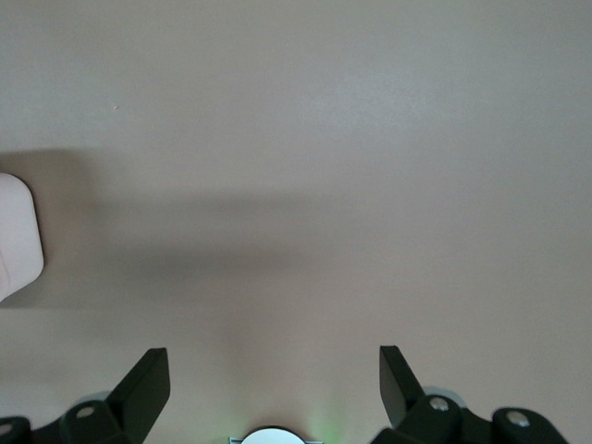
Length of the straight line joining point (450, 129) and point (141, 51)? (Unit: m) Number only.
0.494
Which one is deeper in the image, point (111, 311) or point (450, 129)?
point (111, 311)
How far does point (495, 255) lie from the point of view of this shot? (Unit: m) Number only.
0.592
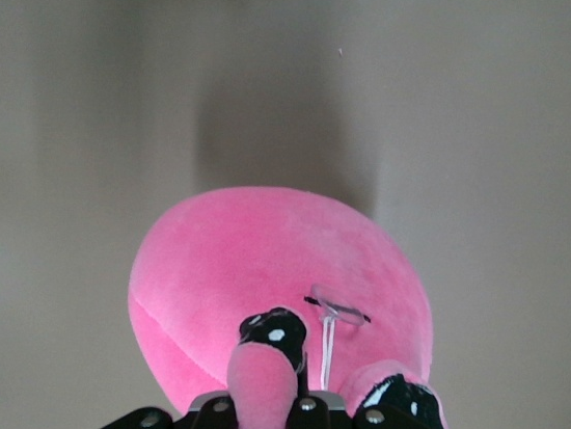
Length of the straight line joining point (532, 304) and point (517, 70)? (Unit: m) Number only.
0.263
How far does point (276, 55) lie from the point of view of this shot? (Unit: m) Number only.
0.439
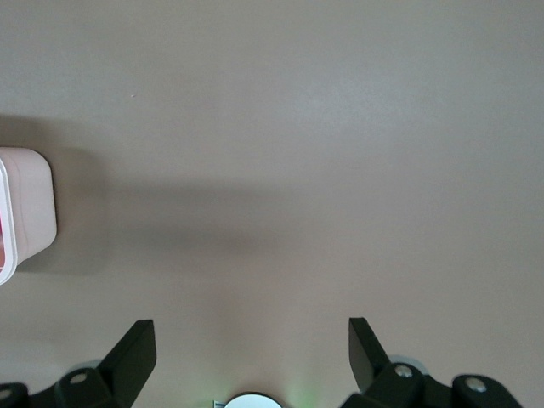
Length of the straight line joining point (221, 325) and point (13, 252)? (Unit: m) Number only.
0.379
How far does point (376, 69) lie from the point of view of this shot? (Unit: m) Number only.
0.555
